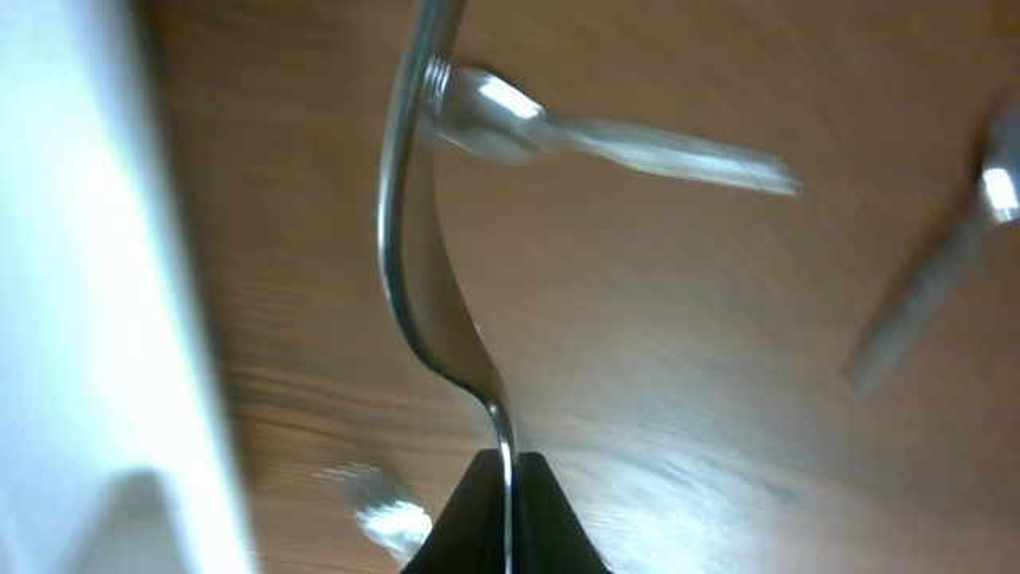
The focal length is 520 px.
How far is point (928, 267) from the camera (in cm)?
20.9
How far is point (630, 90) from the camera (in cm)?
19.6
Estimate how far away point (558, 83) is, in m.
0.196
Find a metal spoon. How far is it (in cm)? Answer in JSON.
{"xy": [494, 120], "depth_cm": 20.0}
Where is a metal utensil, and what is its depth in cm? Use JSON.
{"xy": [993, 209], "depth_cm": 20.3}
